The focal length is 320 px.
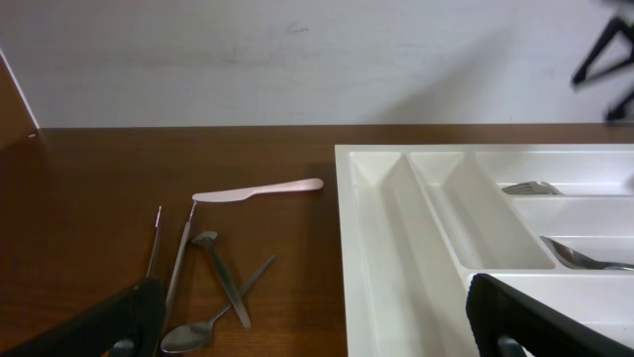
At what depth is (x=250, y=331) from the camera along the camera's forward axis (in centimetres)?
26.6

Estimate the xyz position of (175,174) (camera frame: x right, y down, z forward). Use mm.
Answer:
(-215, -8, 482)

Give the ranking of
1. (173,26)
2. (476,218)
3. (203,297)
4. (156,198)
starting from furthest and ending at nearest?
(173,26), (156,198), (476,218), (203,297)

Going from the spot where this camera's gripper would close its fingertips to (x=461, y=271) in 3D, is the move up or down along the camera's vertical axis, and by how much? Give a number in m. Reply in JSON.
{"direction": "down", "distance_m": 0.040}

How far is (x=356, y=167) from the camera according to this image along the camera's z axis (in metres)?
0.434

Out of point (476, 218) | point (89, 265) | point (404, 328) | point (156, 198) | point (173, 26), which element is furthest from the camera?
point (173, 26)

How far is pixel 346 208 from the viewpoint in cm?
33.8

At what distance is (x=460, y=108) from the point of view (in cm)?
61.5

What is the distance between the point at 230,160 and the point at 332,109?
0.731ft

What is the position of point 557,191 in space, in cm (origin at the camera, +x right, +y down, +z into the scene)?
(31.3, 1.6, 41.8)

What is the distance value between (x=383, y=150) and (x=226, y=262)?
0.241 meters

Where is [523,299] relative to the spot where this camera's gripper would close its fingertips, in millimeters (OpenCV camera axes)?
(49, -6, -21)

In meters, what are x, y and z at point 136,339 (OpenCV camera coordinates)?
(-0.047, 0.042, 0.083)

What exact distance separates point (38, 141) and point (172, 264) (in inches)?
18.93

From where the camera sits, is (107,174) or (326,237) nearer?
(326,237)

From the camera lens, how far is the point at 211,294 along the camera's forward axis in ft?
0.975

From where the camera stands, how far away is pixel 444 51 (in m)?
0.560

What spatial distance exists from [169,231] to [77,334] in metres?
0.335

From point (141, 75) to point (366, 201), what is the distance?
0.481 metres

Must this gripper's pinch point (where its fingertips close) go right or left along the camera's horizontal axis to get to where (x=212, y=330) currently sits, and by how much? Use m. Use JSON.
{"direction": "left", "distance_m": 0.088}

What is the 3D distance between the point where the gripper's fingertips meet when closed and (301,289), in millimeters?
219

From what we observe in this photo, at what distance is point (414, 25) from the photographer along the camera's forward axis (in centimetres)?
54.0

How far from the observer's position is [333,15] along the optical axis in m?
0.534

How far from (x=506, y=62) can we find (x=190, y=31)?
55.9 centimetres

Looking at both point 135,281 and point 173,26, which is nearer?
point 135,281

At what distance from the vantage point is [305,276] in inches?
12.39

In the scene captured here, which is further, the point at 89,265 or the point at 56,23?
the point at 56,23
